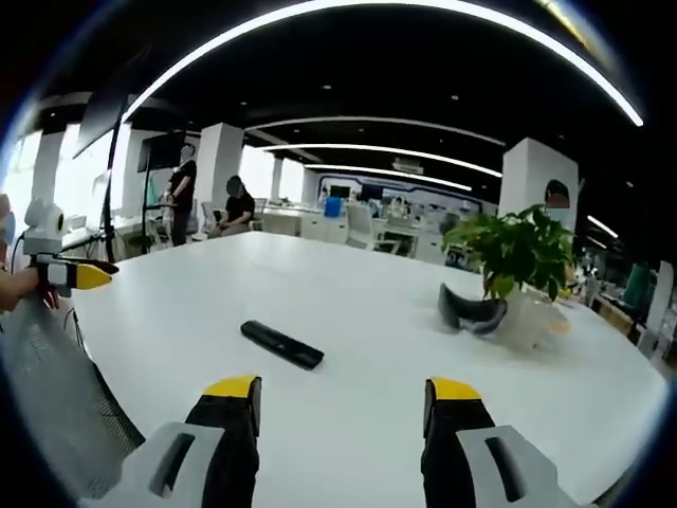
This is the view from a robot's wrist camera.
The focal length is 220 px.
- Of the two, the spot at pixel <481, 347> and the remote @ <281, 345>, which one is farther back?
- The spot at pixel <481, 347>
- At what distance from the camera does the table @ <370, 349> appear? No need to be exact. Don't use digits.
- Thirty-six centimetres
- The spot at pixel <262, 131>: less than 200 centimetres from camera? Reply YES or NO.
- NO
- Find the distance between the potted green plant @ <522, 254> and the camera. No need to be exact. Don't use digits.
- Thirty-six centimetres
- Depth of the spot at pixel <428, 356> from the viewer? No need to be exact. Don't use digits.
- Thirty-five centimetres
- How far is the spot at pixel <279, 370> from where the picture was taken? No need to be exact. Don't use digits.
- Twenty-eight centimetres
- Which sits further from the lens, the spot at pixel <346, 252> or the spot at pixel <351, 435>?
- The spot at pixel <346, 252>
